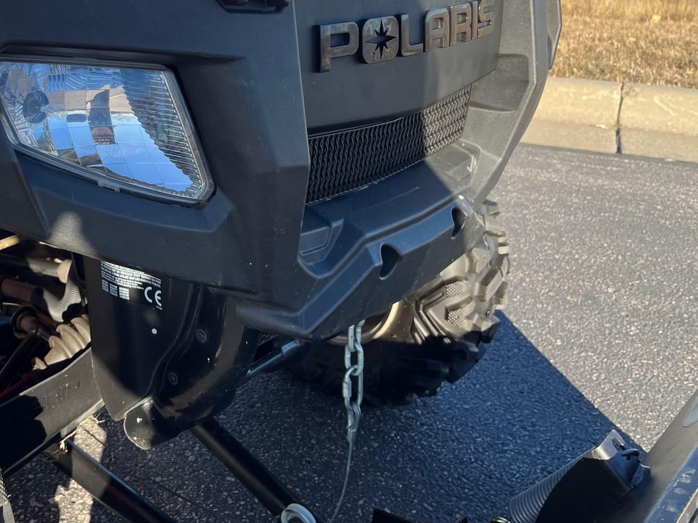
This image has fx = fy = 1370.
Input: How far off is the black grille mesh from whoever took this picture? Answer in metres. Just the number.
Output: 1.56
Input: How far off is the polaris logo badge at (397, 33) from whoever took this picture? Answer in metres. Just the number.
Output: 1.45
Input: How far off is the headlight housing at (103, 123) from whoever took this picture? Answer in metres. Just the number.
Output: 1.30
Input: How far off is the metal chain at (351, 407) from whoever took this picture? Answer in metres. Just the number.
Output: 1.66
Input: How far off is the surface at (617, 351) from whoever took this picture? Answer in metres. Just the number.
Output: 2.44
Input: How far off is the surface at (647, 345) from whoever took this picture? Answer in metres. Just the number.
Output: 2.46
